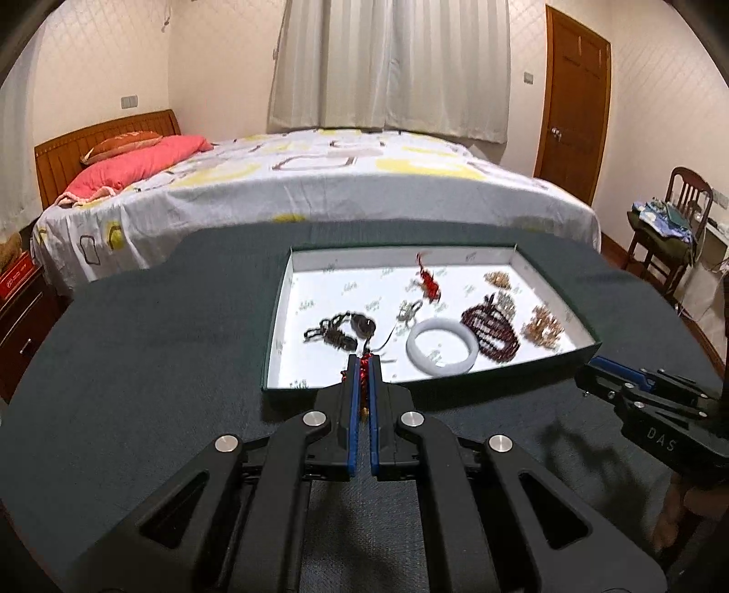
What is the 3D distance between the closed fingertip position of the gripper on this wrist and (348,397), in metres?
0.04

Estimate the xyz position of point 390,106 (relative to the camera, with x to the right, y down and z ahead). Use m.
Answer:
(0.175, -1.256, 1.575)

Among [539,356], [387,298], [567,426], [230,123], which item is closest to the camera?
[567,426]

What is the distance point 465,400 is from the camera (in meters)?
0.21

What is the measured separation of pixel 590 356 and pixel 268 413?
322 millimetres

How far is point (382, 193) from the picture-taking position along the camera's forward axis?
0.56 m

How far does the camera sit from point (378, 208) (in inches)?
22.54

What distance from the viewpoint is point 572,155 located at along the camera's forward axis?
171.4 cm

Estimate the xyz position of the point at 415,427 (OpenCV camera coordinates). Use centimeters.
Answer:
(1.5, 3.9, 7.5)

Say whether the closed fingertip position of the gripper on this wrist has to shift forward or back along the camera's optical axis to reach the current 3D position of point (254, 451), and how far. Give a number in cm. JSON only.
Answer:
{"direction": "back", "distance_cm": 6.9}

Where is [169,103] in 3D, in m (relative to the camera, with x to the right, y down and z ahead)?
(-1.522, -1.495, 1.402)

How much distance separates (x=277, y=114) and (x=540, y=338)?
1.99 m

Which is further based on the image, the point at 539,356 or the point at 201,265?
the point at 201,265

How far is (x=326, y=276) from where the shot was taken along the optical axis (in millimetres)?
354

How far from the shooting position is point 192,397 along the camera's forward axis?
0.669 feet

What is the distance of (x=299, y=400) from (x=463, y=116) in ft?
6.65

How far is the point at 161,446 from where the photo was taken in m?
0.16

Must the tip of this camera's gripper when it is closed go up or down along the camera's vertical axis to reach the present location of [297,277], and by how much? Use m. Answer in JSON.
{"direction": "up", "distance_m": 0.057}

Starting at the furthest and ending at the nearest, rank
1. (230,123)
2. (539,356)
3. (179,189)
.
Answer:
(230,123), (179,189), (539,356)

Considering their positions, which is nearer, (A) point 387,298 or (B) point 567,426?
(B) point 567,426

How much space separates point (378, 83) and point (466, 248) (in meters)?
1.67

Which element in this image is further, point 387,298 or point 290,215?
point 290,215

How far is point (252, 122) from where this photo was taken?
1.63 metres

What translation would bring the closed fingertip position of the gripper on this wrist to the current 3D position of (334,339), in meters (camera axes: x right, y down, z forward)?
(-0.028, 0.007, 0.132)

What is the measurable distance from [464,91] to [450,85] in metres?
0.10

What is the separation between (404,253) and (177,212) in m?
0.57

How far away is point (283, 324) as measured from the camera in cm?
27.6
